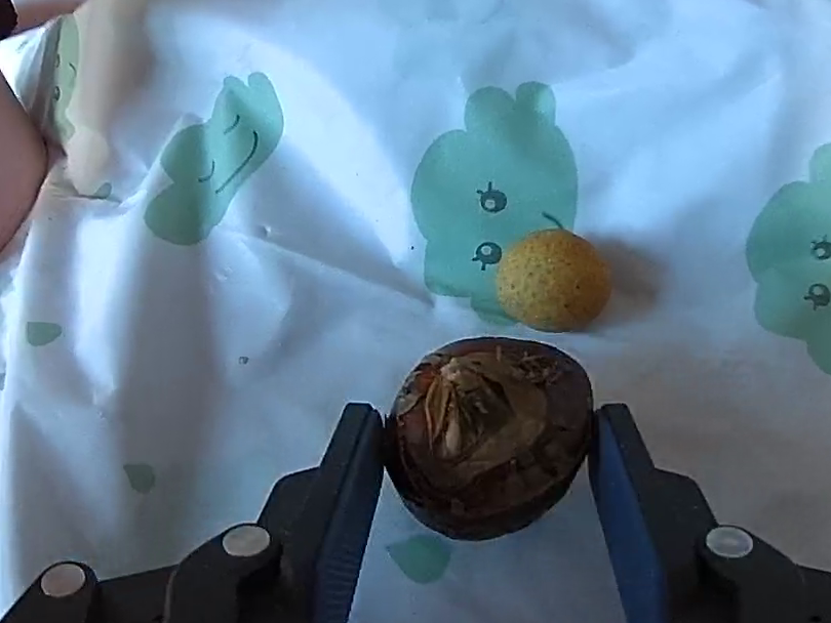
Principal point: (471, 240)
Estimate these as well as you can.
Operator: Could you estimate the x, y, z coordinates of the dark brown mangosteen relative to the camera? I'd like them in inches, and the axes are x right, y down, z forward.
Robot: (0.1, 1.3, 4.1)
